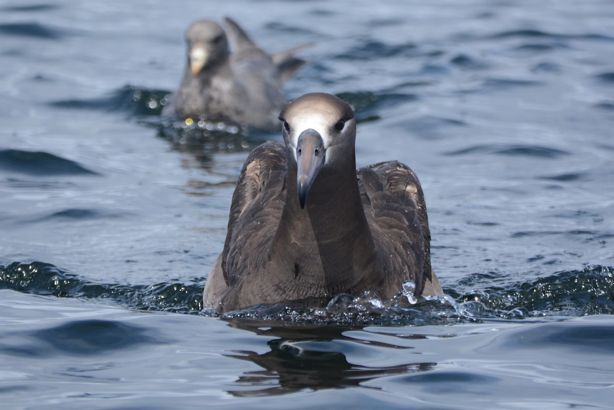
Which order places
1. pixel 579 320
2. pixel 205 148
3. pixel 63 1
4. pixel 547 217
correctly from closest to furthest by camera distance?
pixel 579 320, pixel 547 217, pixel 205 148, pixel 63 1

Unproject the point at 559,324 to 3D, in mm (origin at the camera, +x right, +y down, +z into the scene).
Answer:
(1606, 760, 13657)

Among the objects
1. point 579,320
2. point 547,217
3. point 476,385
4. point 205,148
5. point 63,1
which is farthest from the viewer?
point 63,1

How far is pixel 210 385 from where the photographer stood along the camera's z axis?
37.5 ft

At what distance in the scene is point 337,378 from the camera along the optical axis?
1138 centimetres

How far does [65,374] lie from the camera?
11859mm

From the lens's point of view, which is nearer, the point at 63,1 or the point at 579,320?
the point at 579,320

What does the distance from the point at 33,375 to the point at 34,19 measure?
81.4 feet

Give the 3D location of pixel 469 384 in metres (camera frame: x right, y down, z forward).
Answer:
(0.88, 0.96, 11.57)

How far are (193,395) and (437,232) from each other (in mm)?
8378

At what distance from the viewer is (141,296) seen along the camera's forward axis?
15719 mm

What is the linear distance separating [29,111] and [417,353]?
15.5m

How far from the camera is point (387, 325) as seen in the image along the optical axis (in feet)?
44.4

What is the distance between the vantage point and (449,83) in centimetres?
3056

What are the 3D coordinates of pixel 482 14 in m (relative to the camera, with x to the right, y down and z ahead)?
(3.17, -3.44, 38.81)

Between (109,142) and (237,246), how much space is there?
10.3 meters

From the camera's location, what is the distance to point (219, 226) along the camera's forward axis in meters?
19.5

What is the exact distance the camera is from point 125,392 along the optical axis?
11.2 meters

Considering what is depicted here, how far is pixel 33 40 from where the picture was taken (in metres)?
34.4

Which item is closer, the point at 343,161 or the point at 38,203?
the point at 343,161

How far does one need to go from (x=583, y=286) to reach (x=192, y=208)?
566cm

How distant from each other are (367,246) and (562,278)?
319 cm

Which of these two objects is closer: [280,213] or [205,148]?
[280,213]
